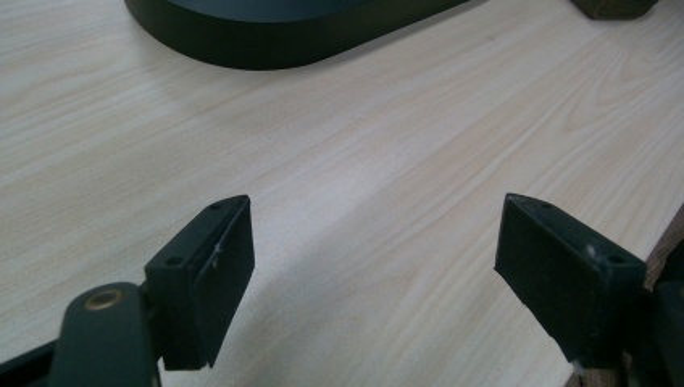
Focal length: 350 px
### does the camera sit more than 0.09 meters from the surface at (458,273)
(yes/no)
Yes

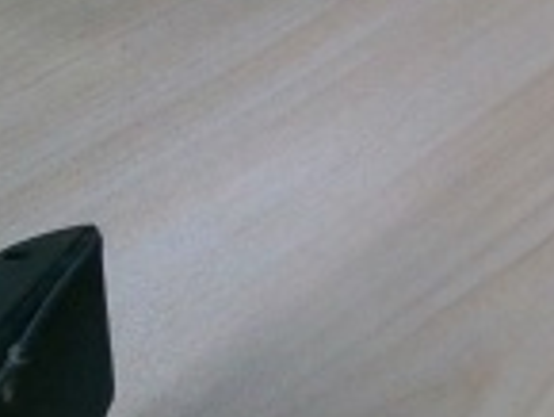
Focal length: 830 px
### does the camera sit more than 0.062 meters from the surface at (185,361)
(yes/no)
Yes

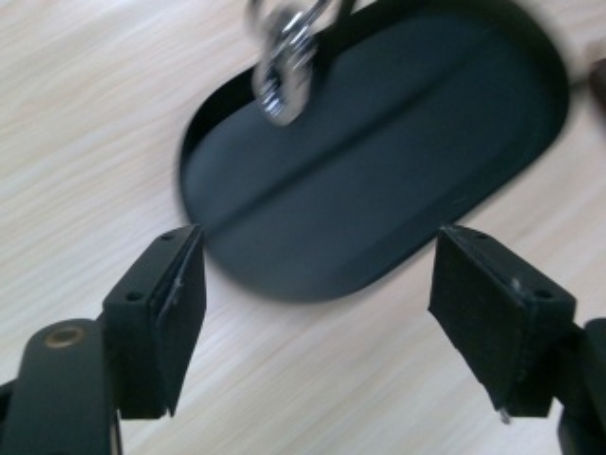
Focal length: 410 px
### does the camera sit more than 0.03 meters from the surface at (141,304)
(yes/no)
Yes

